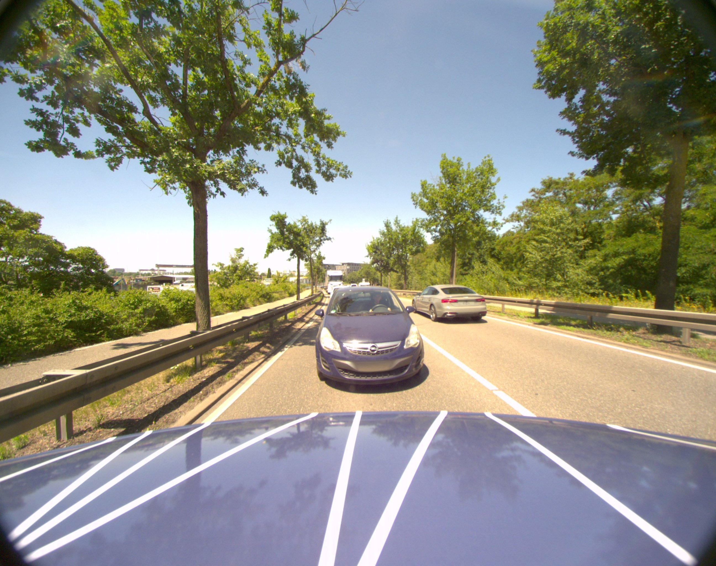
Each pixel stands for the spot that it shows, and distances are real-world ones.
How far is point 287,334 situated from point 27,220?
1168 centimetres

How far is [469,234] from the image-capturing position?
773 inches

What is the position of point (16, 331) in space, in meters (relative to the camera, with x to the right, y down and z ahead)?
(-6.59, 0.88, 4.84)

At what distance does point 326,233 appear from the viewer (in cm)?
3036

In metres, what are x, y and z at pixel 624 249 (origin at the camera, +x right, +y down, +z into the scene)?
(16.65, -2.28, 15.81)

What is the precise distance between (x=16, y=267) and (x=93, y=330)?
647cm

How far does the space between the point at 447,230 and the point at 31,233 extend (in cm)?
2249

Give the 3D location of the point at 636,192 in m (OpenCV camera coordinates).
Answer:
(8.02, -2.69, 7.29)

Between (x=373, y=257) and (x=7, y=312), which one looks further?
(x=373, y=257)

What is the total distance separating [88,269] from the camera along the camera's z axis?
12062 millimetres

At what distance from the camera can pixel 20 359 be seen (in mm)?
4744

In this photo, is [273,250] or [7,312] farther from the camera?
[273,250]

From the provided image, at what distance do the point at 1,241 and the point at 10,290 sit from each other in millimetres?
2066

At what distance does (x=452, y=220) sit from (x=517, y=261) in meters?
16.0

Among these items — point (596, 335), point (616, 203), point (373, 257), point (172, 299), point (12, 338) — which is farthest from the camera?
point (373, 257)

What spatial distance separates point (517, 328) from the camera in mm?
8351

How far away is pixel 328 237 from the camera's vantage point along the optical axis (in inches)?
1209

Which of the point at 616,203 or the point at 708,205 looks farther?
the point at 616,203

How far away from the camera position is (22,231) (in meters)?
9.69

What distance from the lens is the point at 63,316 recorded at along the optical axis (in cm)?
569

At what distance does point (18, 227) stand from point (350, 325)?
558 inches

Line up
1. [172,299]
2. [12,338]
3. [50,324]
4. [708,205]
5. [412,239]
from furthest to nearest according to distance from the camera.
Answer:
[412,239], [708,205], [172,299], [50,324], [12,338]

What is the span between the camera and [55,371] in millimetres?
4617
